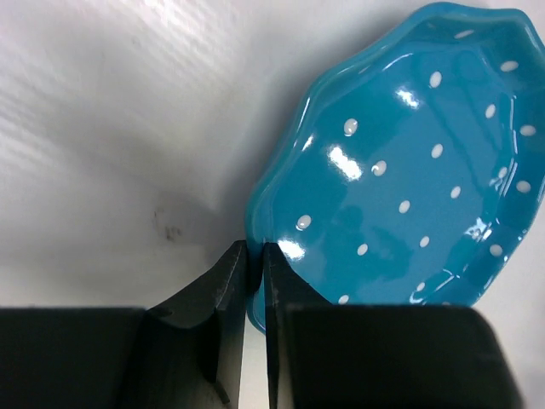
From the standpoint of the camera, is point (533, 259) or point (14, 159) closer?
point (14, 159)

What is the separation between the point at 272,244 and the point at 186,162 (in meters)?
0.047

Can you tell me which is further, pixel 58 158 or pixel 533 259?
pixel 533 259

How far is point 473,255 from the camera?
21.9 cm

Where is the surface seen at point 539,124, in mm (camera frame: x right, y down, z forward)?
(147, -46, 179)

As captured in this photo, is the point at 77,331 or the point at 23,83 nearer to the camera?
the point at 77,331

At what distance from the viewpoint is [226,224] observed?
5.83 inches

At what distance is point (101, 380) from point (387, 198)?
6.22 inches

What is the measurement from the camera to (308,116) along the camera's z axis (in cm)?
13.1

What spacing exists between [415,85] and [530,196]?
118mm

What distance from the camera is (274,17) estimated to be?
12.1 cm

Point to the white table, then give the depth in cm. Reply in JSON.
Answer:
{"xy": [111, 112], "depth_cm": 11.2}

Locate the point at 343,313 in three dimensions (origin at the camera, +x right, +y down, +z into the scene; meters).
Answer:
(0.008, 0.010, 0.034)

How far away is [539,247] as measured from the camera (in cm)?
28.2

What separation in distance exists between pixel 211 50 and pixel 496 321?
1.121 feet

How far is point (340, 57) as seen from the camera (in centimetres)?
13.7

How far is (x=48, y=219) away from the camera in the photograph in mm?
117

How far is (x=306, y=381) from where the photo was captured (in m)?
0.034
